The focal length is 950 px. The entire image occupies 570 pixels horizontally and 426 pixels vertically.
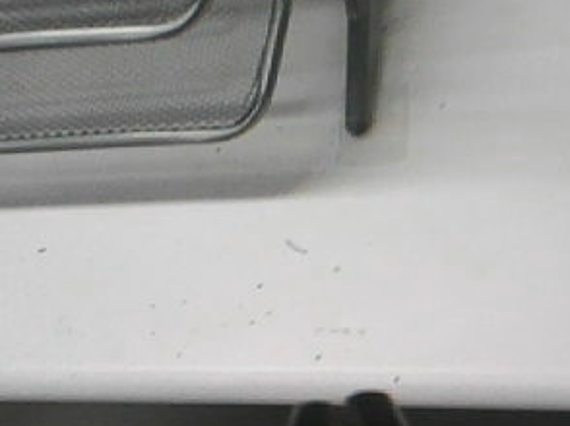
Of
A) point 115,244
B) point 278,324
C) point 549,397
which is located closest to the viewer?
point 549,397

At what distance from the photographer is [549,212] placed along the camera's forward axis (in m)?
0.364

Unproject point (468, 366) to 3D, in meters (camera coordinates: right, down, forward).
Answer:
(0.067, 0.056, 0.345)

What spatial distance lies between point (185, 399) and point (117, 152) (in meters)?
0.125

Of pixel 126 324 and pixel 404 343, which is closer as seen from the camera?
pixel 404 343

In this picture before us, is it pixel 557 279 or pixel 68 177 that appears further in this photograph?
pixel 68 177

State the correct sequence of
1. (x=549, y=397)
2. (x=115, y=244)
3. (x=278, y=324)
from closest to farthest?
(x=549, y=397) < (x=278, y=324) < (x=115, y=244)

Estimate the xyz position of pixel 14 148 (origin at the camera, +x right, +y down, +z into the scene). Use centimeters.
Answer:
(-11.1, -2.7, 40.1)

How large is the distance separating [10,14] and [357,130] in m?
0.206

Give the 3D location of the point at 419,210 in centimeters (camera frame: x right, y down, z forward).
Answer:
(5.4, -0.1, 38.1)

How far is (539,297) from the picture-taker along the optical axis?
34.9cm

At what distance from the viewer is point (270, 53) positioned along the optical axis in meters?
0.360

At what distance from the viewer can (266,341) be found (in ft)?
1.230

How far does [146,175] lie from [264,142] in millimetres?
56

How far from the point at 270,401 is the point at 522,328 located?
0.100m

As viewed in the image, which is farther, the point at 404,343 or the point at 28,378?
the point at 28,378

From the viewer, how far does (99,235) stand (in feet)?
1.391

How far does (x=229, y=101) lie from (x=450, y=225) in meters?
0.121

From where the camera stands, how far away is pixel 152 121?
0.443 meters

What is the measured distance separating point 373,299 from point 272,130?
0.316ft

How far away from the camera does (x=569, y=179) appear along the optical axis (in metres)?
0.367

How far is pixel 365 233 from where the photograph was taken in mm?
384

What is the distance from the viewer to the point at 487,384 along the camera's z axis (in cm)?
34.1
